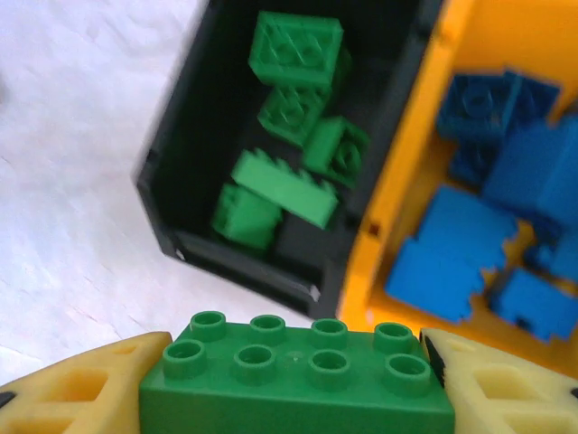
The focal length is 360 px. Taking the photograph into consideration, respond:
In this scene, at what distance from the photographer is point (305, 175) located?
213 mm

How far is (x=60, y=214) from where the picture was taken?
11.77 inches

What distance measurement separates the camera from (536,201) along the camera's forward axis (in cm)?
15.5

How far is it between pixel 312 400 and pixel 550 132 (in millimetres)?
169

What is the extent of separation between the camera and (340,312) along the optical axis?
0.175 metres

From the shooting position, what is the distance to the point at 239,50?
0.214 meters

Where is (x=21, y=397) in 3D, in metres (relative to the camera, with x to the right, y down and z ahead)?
(-0.047, 0.032, 0.062)

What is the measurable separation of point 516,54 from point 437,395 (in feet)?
0.575

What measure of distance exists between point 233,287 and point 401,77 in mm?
170

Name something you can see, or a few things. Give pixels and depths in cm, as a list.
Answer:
- black container (171, 172): 19.9 cm
- green two-by-four lego (302, 375): 7.3 cm
- orange container (397, 199): 14.8 cm

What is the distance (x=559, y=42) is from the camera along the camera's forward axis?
0.157 metres

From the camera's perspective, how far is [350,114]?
0.238 m

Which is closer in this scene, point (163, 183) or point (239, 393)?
point (239, 393)

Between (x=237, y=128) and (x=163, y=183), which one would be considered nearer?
(x=163, y=183)

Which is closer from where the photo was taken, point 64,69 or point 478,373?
point 478,373

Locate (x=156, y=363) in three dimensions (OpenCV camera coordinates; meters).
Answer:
(-0.030, 0.034, 0.082)

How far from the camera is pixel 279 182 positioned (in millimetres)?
212

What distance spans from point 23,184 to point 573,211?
39.5 cm
